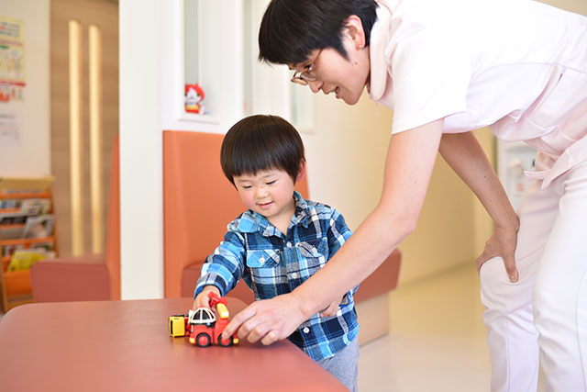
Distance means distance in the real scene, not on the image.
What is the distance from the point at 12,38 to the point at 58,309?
13.4ft

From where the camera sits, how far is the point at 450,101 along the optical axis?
37.3 inches

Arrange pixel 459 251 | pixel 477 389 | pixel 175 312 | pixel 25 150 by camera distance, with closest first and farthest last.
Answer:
pixel 175 312
pixel 477 389
pixel 25 150
pixel 459 251

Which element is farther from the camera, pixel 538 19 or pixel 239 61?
pixel 239 61

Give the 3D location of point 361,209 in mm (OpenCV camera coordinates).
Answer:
(467, 94, 3938)

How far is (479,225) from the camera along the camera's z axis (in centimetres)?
648

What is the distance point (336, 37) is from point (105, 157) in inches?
189

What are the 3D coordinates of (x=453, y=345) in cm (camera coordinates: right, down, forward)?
(80, 74, 287)

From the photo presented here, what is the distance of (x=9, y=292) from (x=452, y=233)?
399 centimetres

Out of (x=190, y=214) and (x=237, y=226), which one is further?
(x=190, y=214)

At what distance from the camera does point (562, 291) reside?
103cm

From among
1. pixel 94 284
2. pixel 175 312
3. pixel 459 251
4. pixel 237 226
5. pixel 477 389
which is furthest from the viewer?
pixel 459 251

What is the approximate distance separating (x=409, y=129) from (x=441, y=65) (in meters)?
0.12

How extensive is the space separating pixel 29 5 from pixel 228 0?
98.3 inches

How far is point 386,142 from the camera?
14.6 feet

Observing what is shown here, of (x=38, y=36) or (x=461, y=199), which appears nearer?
(x=38, y=36)

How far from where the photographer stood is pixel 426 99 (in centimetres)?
94

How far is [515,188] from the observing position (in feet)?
14.9

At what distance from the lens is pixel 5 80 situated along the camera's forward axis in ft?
14.5

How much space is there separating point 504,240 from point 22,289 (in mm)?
3655

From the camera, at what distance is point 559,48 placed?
113cm

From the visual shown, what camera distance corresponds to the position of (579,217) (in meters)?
1.05

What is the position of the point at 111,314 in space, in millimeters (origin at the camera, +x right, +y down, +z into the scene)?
(-321, 208, 1016)
